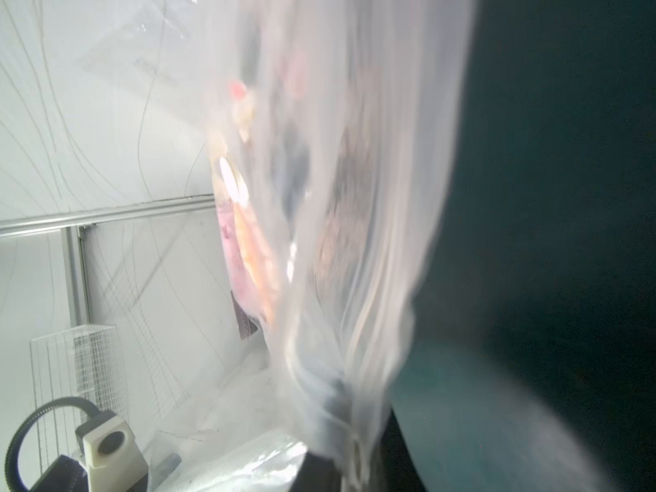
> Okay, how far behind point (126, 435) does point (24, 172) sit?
roughly 25 centimeters
